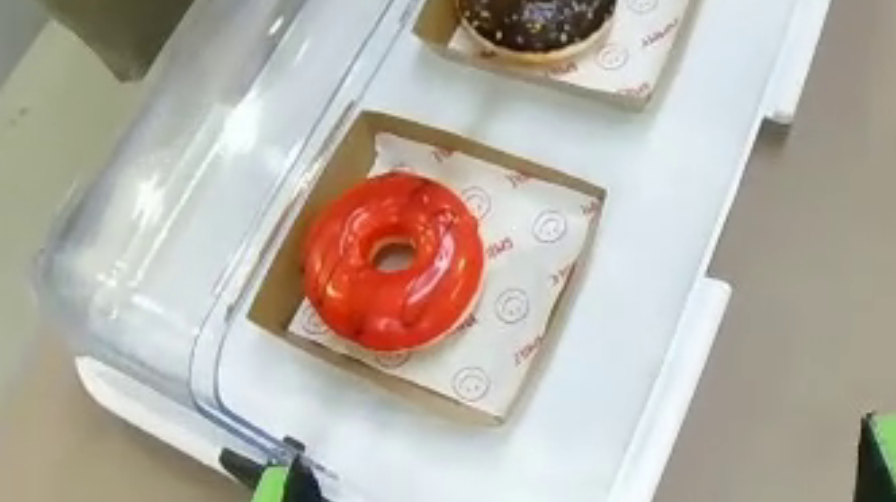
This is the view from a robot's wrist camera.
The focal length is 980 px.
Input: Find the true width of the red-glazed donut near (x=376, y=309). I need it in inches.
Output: Probably around 3.5 inches.
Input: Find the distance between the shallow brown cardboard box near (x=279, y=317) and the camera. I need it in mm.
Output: It's roughly 483 millimetres from the lens.
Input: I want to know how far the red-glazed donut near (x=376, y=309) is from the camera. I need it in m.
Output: It's roughly 0.457 metres from the lens.
